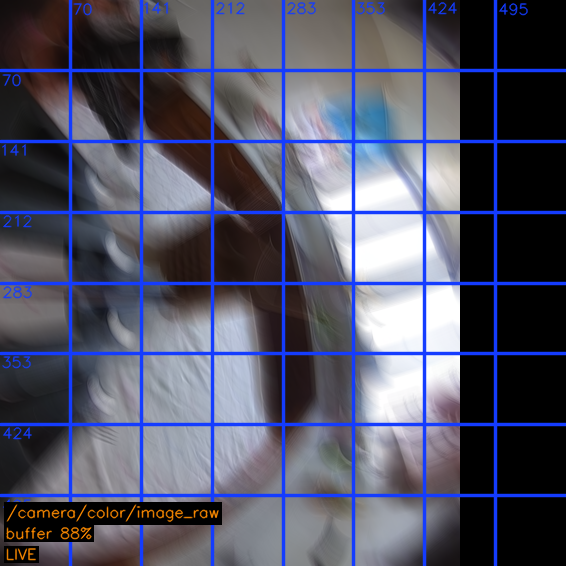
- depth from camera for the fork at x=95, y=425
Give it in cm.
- The camera depth at the fork at x=95, y=425 is 19.4 cm.
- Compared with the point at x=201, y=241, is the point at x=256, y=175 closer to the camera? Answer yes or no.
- no
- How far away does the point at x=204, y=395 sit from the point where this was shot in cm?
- Looking through the camera, the point at x=204, y=395 is about 37.0 cm away.
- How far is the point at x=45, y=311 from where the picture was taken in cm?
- The point at x=45, y=311 sits 19.1 cm from the camera.
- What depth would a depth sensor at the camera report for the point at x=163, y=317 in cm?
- Seen from the camera, the point at x=163, y=317 lies at a depth of 34.7 cm.
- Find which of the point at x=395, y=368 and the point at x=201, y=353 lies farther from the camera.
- Of the two, the point at x=395, y=368 and the point at x=201, y=353, the farther is the point at x=395, y=368.
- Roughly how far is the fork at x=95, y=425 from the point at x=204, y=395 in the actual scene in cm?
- The Euclidean distance from the fork at x=95, y=425 to the point at x=204, y=395 measures 21.8 cm.
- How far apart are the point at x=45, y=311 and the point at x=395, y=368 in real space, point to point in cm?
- In the real scene, the point at x=45, y=311 and the point at x=395, y=368 are separated by 215.3 cm, point to point.
